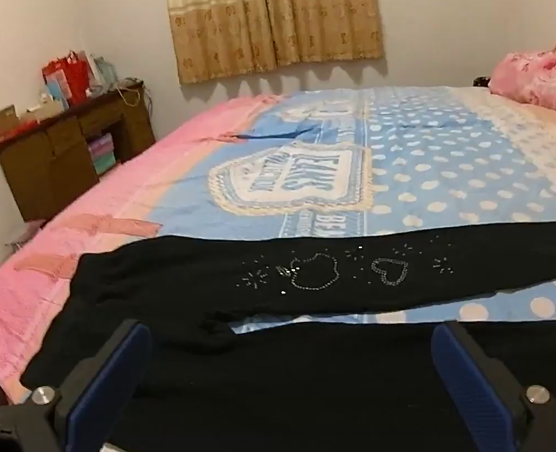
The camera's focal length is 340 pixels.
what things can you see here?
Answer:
there's a bed with a blue and pink sheet, a black garment with sparkly designs, a cluttered wooden desk, a yellowish patterned curtain, a pink bundle and two gripper fingers.
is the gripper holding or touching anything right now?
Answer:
it doesn't look like it's holding anything, the fingers are wide open in front of the black garment.
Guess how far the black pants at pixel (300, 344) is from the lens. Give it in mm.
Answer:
around 316 millimeters
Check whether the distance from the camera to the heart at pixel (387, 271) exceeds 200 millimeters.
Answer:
yes
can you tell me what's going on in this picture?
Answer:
an open gripper is facing a black garment spread out on a bed in a bedroom, with a desk and a curtain in the background.
